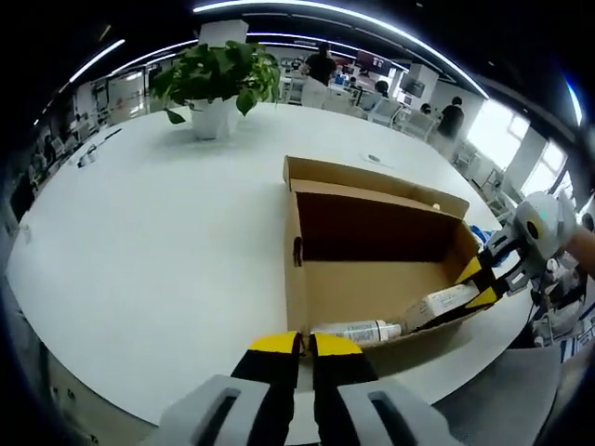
Prompt: Nearer to camera: the spot at x=156, y=186, or the spot at x=199, y=253?
Response: The spot at x=199, y=253.

Prompt: Which is further off, the spot at x=449, y=223 or the spot at x=230, y=190?
Response: The spot at x=230, y=190.

Prompt: Depth reading at the spot at x=175, y=224? Give it in centimetres.
Response: 25.1 centimetres.

Prompt: What is the distance between the spot at x=175, y=224 and the spot at x=148, y=223, measured point to point? Give it in centimetres.
Response: 5.7 centimetres.

Prompt: Give the depth of the spot at x=336, y=295 relative to the camera. Give it in centimetres.
Response: 22.8 centimetres.

